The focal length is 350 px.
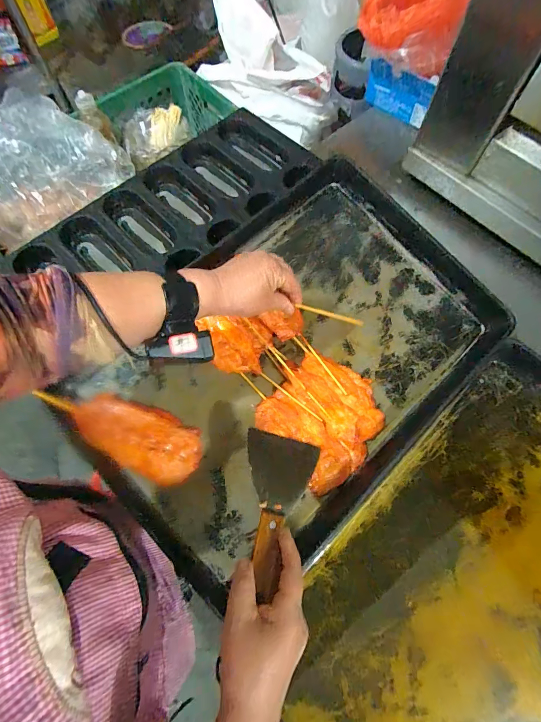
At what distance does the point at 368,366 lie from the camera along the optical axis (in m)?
0.567

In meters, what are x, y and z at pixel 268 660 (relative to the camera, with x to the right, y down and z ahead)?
(-0.002, 0.241, 0.273)

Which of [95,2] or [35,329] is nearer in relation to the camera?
[35,329]

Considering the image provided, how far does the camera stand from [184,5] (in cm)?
198.8

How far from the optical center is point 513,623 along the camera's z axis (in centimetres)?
44.3

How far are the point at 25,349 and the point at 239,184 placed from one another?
57.3 centimetres

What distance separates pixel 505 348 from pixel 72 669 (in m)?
0.645

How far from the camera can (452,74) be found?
2.044 ft

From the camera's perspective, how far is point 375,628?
0.443 meters

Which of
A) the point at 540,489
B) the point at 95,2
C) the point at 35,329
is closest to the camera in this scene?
the point at 35,329

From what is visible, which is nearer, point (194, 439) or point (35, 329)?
point (35, 329)

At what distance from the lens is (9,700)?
17.6 centimetres

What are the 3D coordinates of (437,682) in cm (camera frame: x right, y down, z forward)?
(20.4, 39.5, 42.3)

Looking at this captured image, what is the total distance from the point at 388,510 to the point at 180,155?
0.777 metres

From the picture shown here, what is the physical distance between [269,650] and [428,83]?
3.269ft

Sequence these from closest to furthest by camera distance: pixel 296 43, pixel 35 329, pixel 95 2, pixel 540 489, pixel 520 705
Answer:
1. pixel 35 329
2. pixel 520 705
3. pixel 540 489
4. pixel 296 43
5. pixel 95 2

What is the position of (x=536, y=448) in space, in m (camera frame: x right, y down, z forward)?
(0.390, 0.132, 0.525)

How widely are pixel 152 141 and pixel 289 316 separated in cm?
74.7

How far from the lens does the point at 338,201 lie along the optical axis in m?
0.632

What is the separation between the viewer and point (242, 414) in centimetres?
52.4

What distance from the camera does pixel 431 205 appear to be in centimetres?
76.0

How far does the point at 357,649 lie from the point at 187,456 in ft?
1.066

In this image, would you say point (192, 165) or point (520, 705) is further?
point (192, 165)
